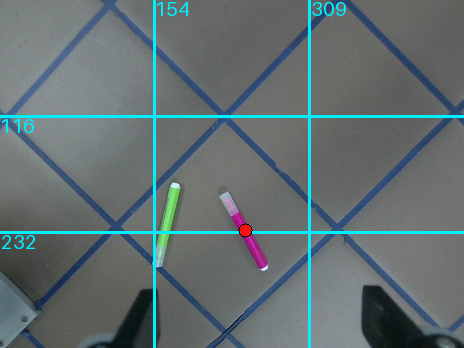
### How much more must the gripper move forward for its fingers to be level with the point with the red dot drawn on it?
34.3 centimetres.

